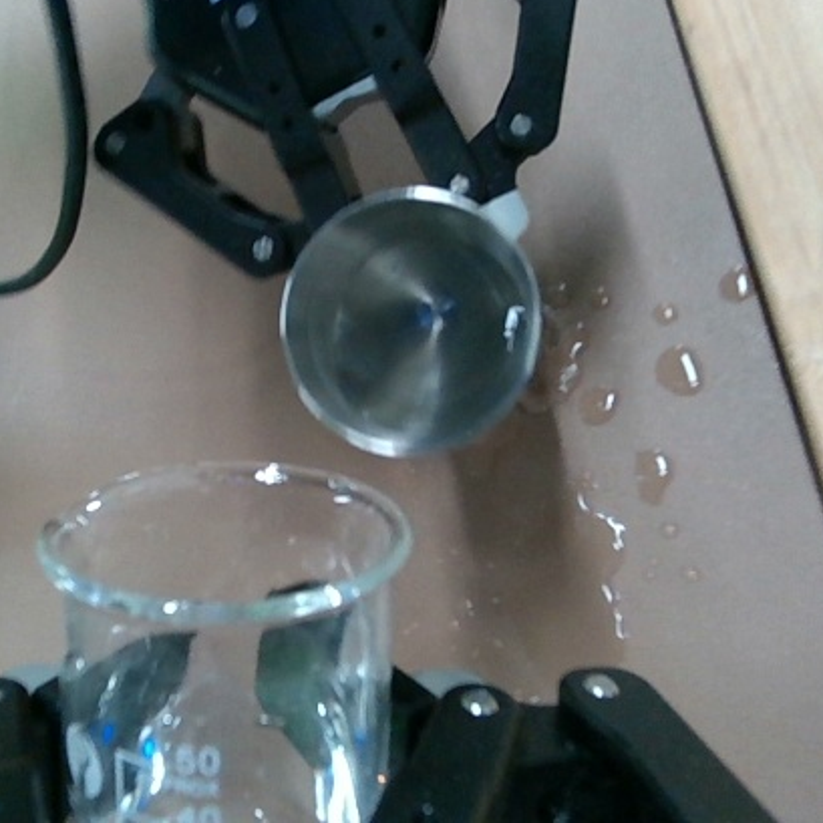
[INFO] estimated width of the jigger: 2.2 inches
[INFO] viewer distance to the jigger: 6.8 inches
